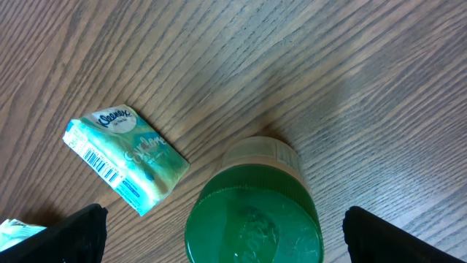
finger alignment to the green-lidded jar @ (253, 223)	10 mm to the right, 9 mm down.
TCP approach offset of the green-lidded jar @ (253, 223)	6 mm.
